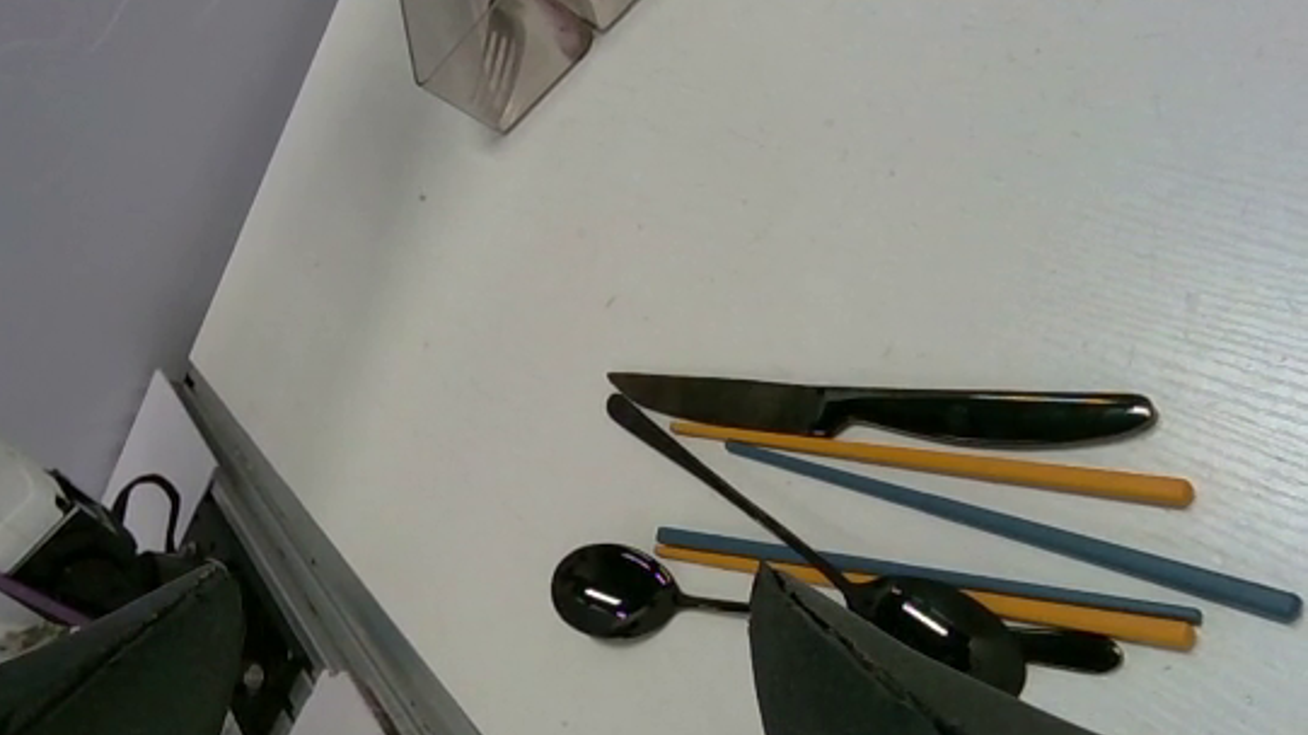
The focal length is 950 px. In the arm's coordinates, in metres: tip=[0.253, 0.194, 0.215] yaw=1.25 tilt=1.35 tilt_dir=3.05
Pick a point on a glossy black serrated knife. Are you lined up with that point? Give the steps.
Glossy black serrated knife: pixel (951, 417)
Spot straight below the gripper: (995, 708)
Offset right in the picture ≈ 0.003 m
Offset up in the picture ≈ 0.093 m
Picture right, in the arm's axes = (cos(yaw), sin(yaw)) = (cos(1.25), sin(1.25)) = (0.315, 0.949)
Picture up, in the arm's axes = (-sin(yaw), cos(yaw)) = (-0.949, 0.315)
Move = offset right × picture right + offset up × picture up = 0.003 × (0.315, 0.949) + 0.093 × (-0.949, 0.315) = (-0.087, 0.032) m
Goal = tip + move = (0.253, 0.194) + (-0.087, 0.032) = (0.166, 0.226) m
Distance to move = √((-0.087)² + 0.032²) = 0.093 m
Lined up (within 0.02 m)? 0.093 ≥ 0.02, so no
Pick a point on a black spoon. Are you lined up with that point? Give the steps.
Black spoon: pixel (924, 612)
Spot straight below the gripper: (995, 708)
Offset right in the picture ≈ -0.013 m
Offset up in the picture ≈ 0.030 m
Picture right, in the arm's axes = (cos(yaw), sin(yaw)) = (cos(1.25), sin(1.25)) = (0.315, 0.949)
Picture up, in the arm's axes = (-sin(yaw), cos(yaw)) = (-0.949, 0.315)
Move = offset right × picture right + offset up × picture up = -0.013 × (0.315, 0.949) + 0.030 × (-0.949, 0.315) = (-0.033, -0.003) m
Goal = tip + move = (0.253, 0.194) + (-0.033, -0.003) = (0.220, 0.191) m
Distance to move = √((-0.033)² + (-0.003)²) = 0.033 m
Lined up (within 0.02 m)? 0.033 ≥ 0.02, so no
